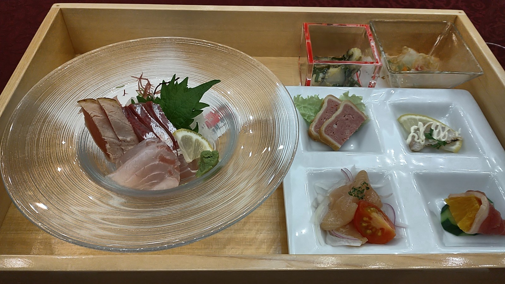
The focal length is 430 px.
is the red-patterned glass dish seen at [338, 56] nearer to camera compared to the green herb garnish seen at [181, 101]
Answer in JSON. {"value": false}
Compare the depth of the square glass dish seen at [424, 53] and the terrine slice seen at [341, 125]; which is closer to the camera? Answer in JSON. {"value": "terrine slice"}
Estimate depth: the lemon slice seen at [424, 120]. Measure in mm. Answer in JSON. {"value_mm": 410}
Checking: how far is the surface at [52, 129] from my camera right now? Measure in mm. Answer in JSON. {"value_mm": 318}
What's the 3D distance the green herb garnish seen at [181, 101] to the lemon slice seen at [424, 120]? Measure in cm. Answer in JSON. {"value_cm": 23.3}
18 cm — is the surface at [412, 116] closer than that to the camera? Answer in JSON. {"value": false}
